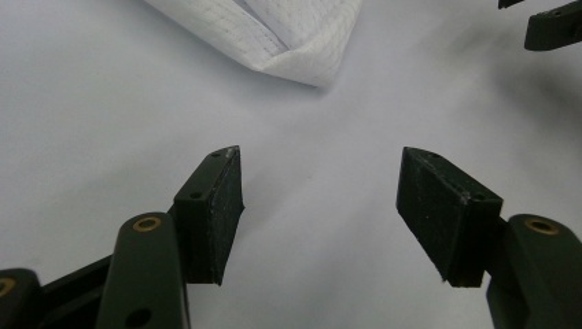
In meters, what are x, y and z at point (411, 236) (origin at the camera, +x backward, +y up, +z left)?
(-0.157, -0.039, -0.064)

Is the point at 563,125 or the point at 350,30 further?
the point at 563,125

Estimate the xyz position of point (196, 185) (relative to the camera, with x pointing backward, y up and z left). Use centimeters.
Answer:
(-7.9, -0.6, 2.5)

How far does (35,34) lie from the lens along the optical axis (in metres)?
0.135

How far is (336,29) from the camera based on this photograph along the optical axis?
18.2 centimetres

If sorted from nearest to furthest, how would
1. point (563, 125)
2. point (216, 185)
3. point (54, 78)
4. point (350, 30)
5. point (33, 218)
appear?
point (216, 185), point (33, 218), point (54, 78), point (350, 30), point (563, 125)

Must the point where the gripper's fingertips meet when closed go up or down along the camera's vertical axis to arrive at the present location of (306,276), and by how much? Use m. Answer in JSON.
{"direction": "down", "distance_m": 0.044}

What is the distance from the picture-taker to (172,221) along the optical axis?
0.072 m

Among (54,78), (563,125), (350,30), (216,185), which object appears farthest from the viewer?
(563,125)

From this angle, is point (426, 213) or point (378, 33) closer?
point (426, 213)

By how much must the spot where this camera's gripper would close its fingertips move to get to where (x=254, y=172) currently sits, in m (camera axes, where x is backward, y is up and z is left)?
(-0.031, 0.003, 0.027)

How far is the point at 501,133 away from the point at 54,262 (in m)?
0.267

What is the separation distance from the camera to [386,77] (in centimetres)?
19.5

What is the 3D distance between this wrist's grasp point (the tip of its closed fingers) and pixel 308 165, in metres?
0.041

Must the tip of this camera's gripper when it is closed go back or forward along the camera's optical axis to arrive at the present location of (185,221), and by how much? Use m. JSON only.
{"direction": "back", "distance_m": 0.039}

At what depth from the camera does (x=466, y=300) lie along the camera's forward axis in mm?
152

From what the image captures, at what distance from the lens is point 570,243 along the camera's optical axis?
0.060 m

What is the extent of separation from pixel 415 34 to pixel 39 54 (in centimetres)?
23.1

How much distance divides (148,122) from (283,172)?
67 mm

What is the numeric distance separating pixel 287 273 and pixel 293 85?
0.100 meters

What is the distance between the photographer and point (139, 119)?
0.445 ft

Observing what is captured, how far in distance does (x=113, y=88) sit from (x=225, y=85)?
0.052m

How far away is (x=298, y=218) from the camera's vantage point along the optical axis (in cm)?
14.1

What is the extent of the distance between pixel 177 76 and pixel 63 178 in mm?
68

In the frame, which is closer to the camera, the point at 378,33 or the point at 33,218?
the point at 33,218

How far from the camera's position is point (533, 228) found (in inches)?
2.53

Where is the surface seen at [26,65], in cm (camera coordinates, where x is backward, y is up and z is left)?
(-12.9, 4.3, 11.5)
